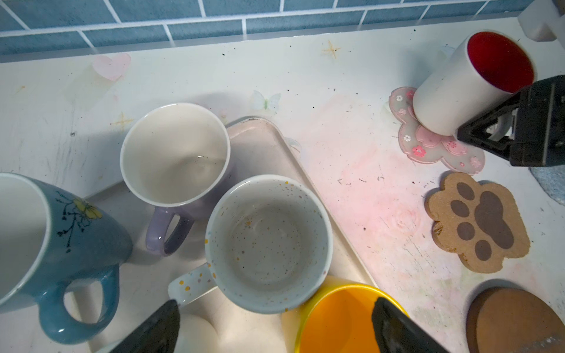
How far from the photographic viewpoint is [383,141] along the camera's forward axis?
10.97 inches

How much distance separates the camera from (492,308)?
21.8cm

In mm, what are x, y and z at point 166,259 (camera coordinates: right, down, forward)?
(-119, 73, 215)

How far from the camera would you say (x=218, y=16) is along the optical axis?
31.0 cm

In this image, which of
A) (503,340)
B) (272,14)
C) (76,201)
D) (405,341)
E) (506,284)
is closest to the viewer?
(405,341)

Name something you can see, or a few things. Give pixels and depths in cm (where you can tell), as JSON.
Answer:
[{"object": "tray", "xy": [259, 143], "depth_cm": 26.5}, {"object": "speckled mug", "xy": [268, 241], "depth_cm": 22.7}, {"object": "pink flower coaster", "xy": [434, 149], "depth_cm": 27.9}, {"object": "yellow mug", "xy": [336, 321]}]

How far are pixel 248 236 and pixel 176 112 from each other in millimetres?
139

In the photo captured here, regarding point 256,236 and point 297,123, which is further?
point 297,123

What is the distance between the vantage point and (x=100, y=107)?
0.873 ft

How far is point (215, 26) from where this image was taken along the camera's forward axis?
32.3 cm

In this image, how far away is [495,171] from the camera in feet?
0.908

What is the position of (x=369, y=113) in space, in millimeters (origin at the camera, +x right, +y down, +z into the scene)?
(137, -103, 291)

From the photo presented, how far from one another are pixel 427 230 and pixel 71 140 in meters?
0.463

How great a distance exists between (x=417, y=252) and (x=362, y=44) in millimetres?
312

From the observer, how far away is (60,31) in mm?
292

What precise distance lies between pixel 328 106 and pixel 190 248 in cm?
25.5

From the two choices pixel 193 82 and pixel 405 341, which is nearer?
pixel 405 341

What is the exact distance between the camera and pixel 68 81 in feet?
0.902
